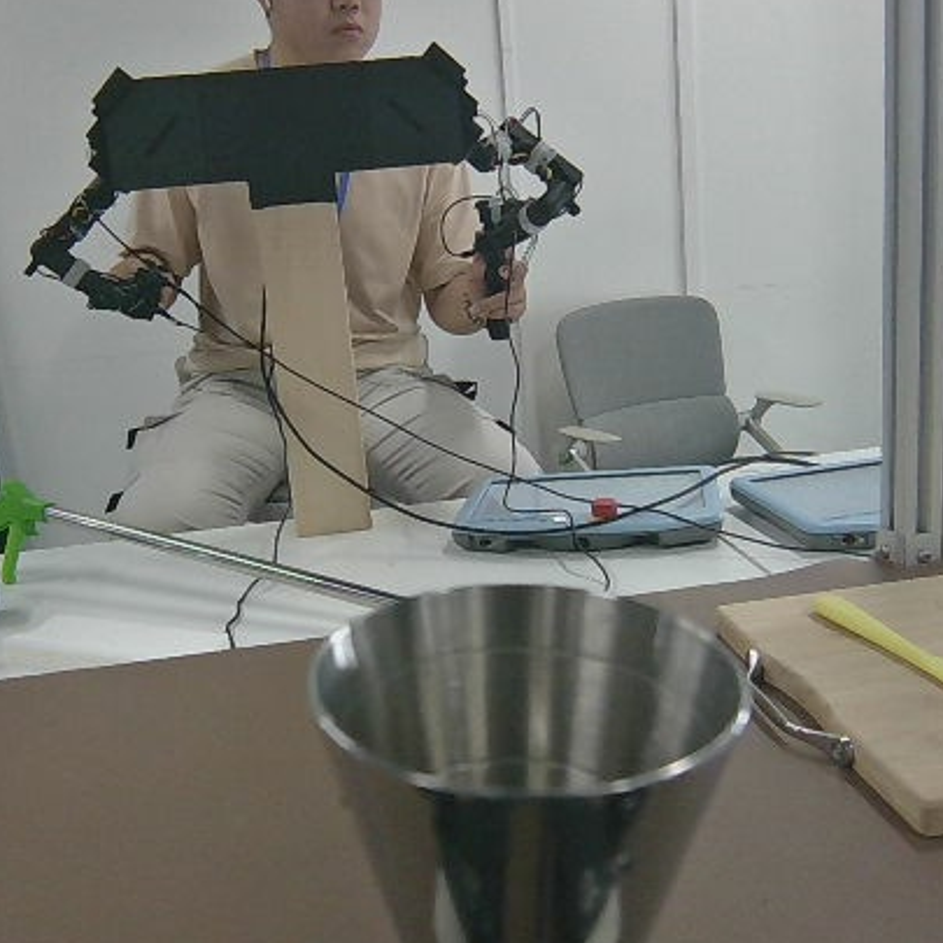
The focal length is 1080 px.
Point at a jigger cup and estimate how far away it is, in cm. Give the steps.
Location: (506, 820)
Opposite edges: (350, 807), (704, 807)
Apparent size = 704 - 350 = 354 px
Actual size ≈ 6.8 cm
Depth = focal length * actual size / apparent size = 1080 * 6.8 / 354 = 20.7 cm
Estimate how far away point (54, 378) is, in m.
2.470
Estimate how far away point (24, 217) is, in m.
2.388
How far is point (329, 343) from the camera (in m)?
1.281
